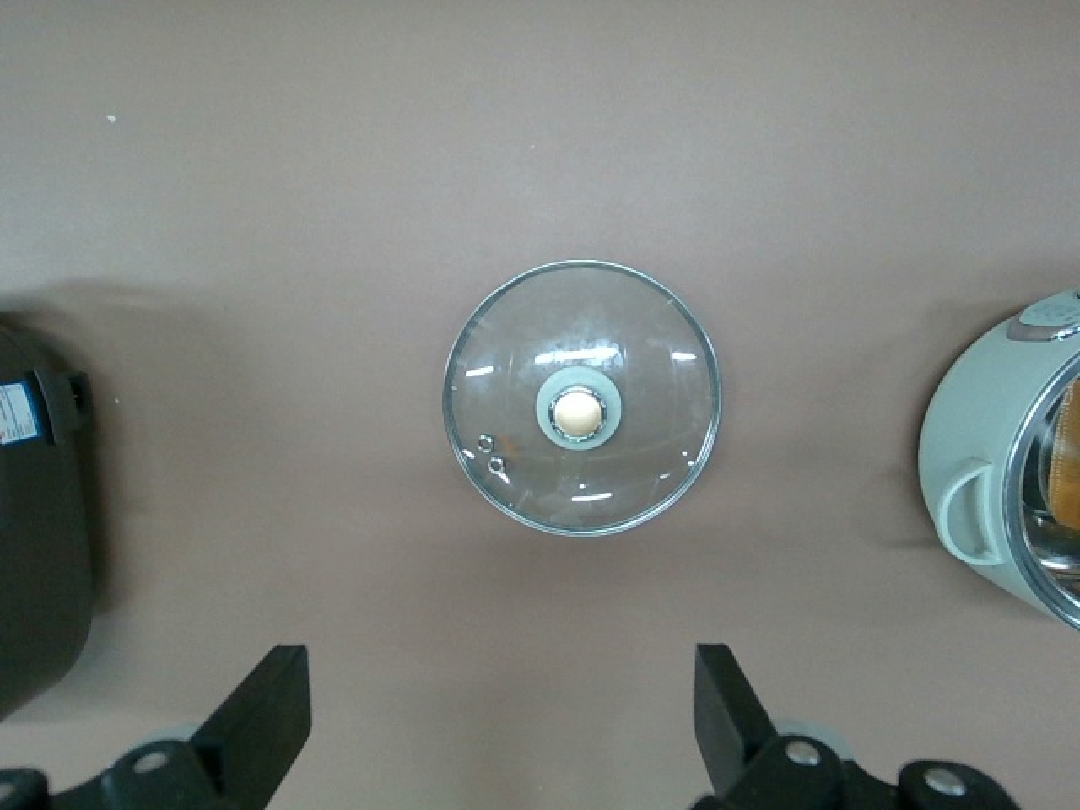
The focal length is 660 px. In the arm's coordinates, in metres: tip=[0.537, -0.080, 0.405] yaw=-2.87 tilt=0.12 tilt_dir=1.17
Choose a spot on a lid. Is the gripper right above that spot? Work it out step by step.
Lid: at (583, 397)
Spot straight below the gripper: (567, 404)
Error right in the image: about 0.012 m
Error up in the image: about 0.006 m
Image right, in the arm's axes = (cos(yaw), sin(yaw)) = (cos(-2.87), sin(-2.87)) = (-0.963, -0.268)
Image up, in the arm's axes = (-sin(yaw), cos(yaw)) = (0.268, -0.963)
Move = error right * image right + error up * image up = 0.012 * (-0.963, -0.268) + 0.006 * (0.268, -0.963) = (-0.010, -0.009) m
Target = tip + move = (0.537, -0.080) + (-0.010, -0.009) = (0.527, -0.089) m
Length of the move = sqrt((-0.010)^2 + (-0.009)^2) = 0.013 m
Lined up (within 0.02 m)? 0.013 < 0.02, so yes
